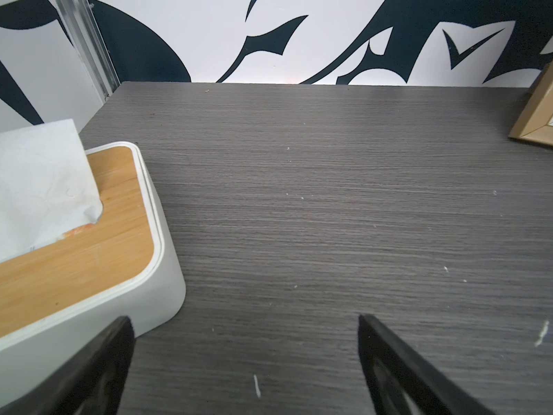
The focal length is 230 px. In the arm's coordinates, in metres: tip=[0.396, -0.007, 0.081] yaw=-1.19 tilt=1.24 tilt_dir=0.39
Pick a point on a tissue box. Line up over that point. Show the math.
Tissue box: at (166, 287)
Spot straight below the gripper: (243, 369)
Offset right in the picture ≈ -0.043 m
Offset up in the picture ≈ 0.031 m
Picture right, in the arm's axes = (cos(yaw), sin(yaw)) = (cos(-1.19), sin(-1.19)) = (0.372, -0.928)
Picture up, in the arm's axes = (-sin(yaw), cos(yaw)) = (0.928, 0.372)
Move = offset right × picture right + offset up × picture up = -0.043 × (0.372, -0.928) + 0.031 × (0.928, 0.372) = (0.013, 0.051) m
Goal = tip + move = (0.396, -0.007) + (0.013, 0.051) = (0.409, 0.044) m
Distance to move = √(0.013² + 0.051²) = 0.053 m
Lined up before moving (within 0.02 m)? 0.053 ≥ 0.02, so no
